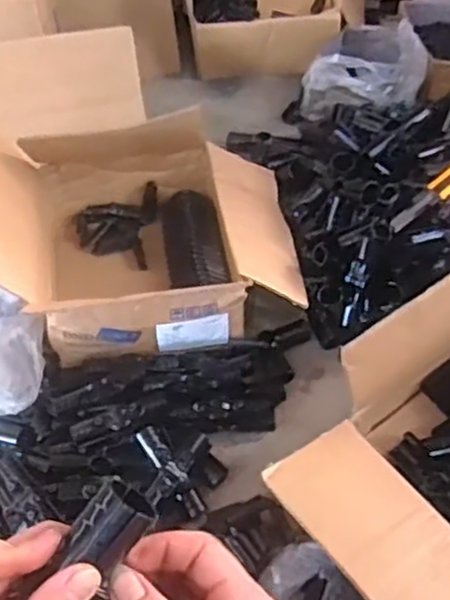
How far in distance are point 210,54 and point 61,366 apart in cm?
73.6

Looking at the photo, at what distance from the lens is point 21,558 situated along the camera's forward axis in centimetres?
32.8

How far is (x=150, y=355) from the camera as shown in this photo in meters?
0.993

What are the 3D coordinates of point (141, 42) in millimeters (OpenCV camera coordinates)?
(-159, -486, 1420)

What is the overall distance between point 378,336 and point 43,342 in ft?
1.553

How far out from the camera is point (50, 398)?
955 mm

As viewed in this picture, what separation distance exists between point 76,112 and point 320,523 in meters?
0.873

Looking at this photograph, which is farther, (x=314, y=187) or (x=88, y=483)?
(x=314, y=187)

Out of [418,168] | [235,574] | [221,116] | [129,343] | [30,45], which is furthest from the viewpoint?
[221,116]

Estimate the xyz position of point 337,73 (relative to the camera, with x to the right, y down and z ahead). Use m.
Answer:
(0.192, -0.387, 1.296)

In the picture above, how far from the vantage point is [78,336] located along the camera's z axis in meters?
0.970

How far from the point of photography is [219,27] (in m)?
1.411

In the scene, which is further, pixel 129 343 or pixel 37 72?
pixel 37 72

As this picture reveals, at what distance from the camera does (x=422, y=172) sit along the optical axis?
1.089 metres

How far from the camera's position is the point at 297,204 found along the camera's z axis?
115.5cm

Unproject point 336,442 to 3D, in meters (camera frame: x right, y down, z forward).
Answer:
(0.123, 0.158, 0.798)

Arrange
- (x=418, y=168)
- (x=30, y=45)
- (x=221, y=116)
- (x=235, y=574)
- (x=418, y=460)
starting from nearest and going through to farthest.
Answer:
(x=235, y=574) → (x=418, y=460) → (x=418, y=168) → (x=30, y=45) → (x=221, y=116)

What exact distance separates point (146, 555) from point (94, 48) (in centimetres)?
105.7

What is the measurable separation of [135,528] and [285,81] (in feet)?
4.147

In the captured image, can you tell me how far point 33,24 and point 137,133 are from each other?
31.8 cm

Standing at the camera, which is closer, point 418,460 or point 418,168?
point 418,460

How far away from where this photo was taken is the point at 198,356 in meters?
1.015

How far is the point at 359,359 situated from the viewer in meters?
0.759
